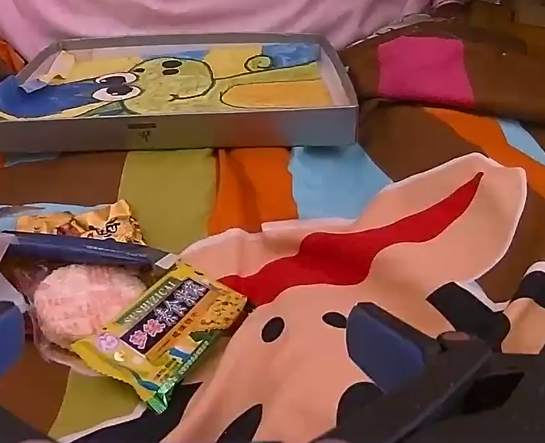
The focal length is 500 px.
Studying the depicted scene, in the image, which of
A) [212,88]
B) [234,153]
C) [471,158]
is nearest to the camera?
[471,158]

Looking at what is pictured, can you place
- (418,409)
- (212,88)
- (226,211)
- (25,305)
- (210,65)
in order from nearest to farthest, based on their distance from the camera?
1. (418,409)
2. (25,305)
3. (226,211)
4. (212,88)
5. (210,65)

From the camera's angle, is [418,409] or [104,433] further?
[104,433]

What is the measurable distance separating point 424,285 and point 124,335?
161 mm

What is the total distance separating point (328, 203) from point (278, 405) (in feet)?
0.649

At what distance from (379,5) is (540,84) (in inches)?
11.46

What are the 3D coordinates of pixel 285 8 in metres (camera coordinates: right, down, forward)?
(0.024, -0.277, 0.623)

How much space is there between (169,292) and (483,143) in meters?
0.250

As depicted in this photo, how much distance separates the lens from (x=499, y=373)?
0.270 ft

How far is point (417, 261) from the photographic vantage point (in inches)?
10.95

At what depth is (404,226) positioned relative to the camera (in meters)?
0.320

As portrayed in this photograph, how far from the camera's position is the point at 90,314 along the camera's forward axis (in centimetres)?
27.6

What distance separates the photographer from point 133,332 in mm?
258

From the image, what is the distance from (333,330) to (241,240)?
0.130m

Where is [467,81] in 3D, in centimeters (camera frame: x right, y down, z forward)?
(18.0, -12.1, 42.1)

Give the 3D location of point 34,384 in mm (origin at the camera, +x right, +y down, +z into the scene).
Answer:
(-126, 91, 243)

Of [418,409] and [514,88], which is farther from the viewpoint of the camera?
[514,88]

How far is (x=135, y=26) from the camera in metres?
0.612

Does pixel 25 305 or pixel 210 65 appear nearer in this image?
pixel 25 305

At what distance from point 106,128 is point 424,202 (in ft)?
0.870

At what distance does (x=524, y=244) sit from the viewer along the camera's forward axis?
0.254m

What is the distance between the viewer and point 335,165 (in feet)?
1.408

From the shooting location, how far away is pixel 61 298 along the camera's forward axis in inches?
11.05
